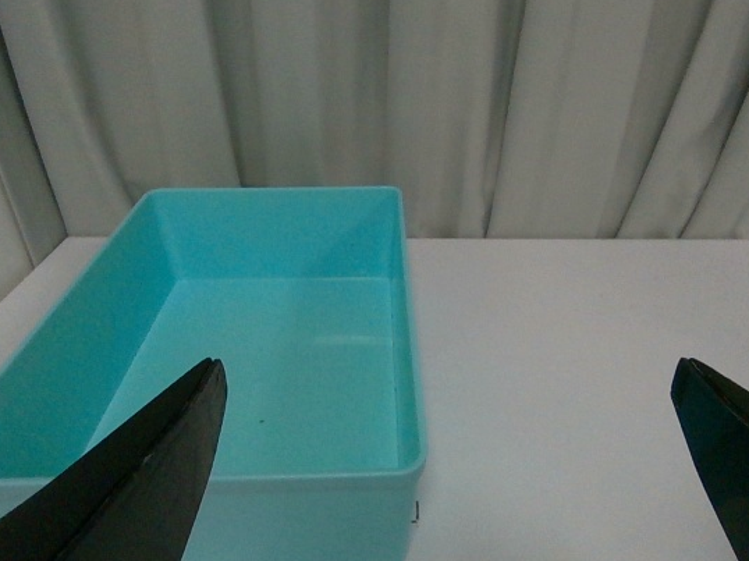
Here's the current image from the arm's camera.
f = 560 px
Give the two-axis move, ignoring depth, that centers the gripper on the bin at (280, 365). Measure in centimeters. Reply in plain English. The gripper is lined up with the bin at (280, 365) once it moves 9.9 centimeters to the left and 24.6 centimeters down.
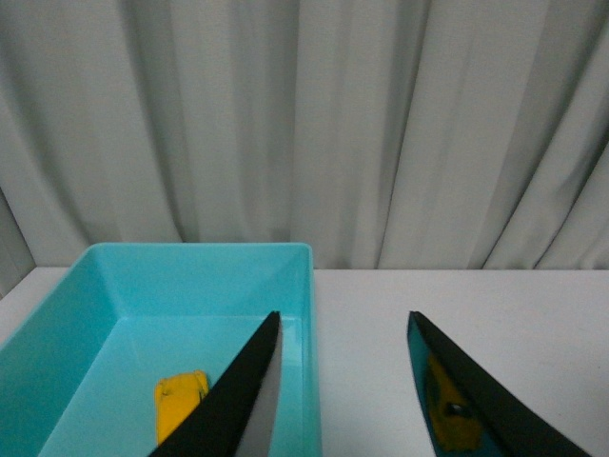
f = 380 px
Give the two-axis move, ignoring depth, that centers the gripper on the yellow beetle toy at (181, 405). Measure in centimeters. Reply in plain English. The gripper is lined up with the yellow beetle toy at (181, 405) once it moves 11.1 centimeters to the left and 21.2 centimeters down.
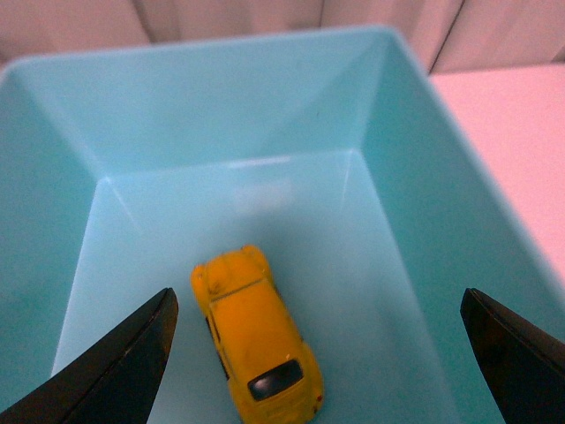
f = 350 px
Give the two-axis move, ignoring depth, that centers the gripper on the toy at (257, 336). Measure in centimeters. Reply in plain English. The gripper is lined up with the toy at (257, 336) once it moves 2.1 centimeters to the left and 6.8 centimeters down.
